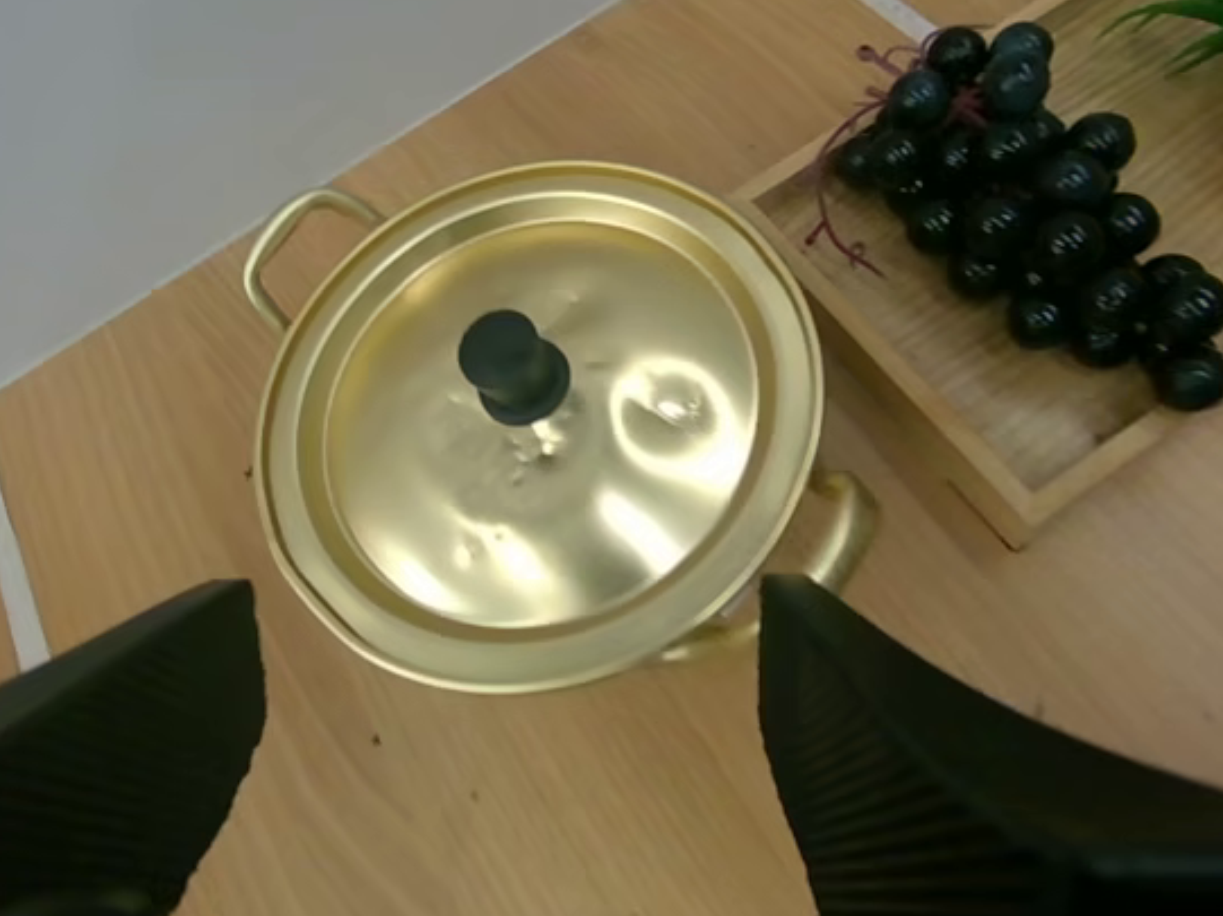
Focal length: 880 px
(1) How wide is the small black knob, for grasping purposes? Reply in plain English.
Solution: Maybe 3.4 cm.
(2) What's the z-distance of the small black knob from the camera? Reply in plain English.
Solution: Around 23.4 cm.
